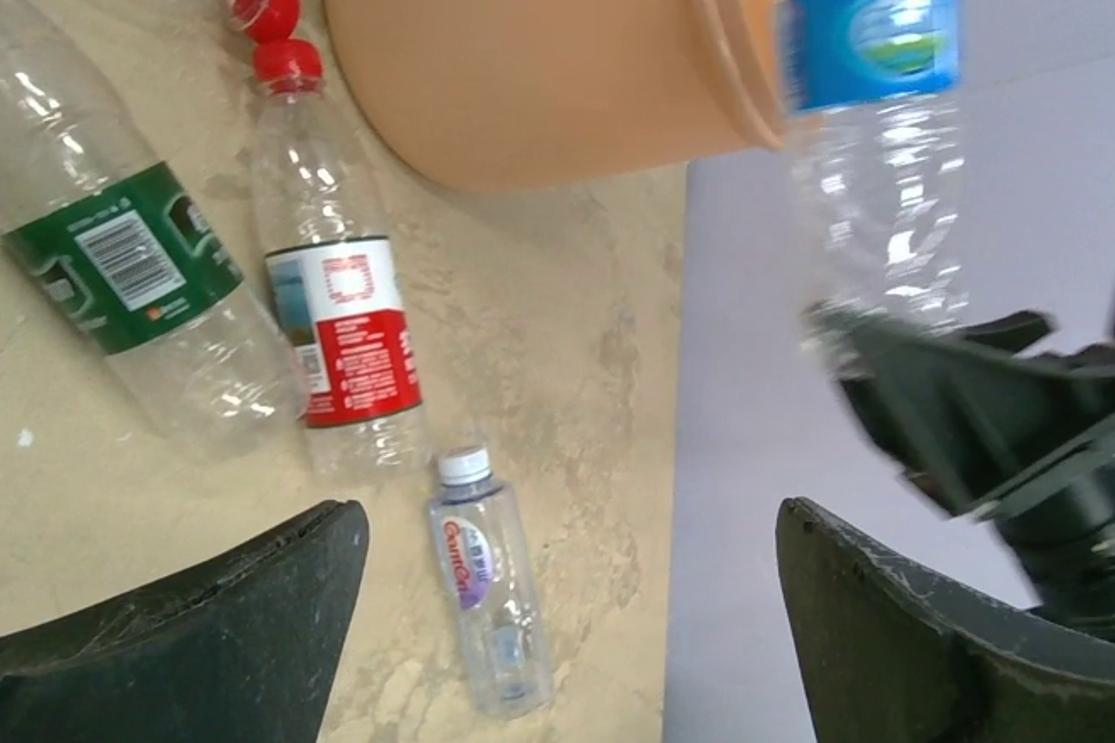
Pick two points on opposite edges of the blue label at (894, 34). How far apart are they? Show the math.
Physical size ≈ 5.6 cm
Edges: (785, 51), (956, 26)
Apparent size = √((956 − 785)² + (51 − 26)²) = 173 px
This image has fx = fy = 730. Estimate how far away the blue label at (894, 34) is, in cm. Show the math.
Distance = focal length × physical size ÷ apparent size = 730 × 5.6 ÷ 173 = 23.6 cm
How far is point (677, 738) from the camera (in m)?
0.80
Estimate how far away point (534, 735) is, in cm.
57.2
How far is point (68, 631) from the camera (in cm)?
8.0
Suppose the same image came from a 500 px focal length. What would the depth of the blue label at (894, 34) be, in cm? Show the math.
Distance = focal length × physical size ÷ apparent size = 500 × 5.6 ÷ 173 = 16.2 cm
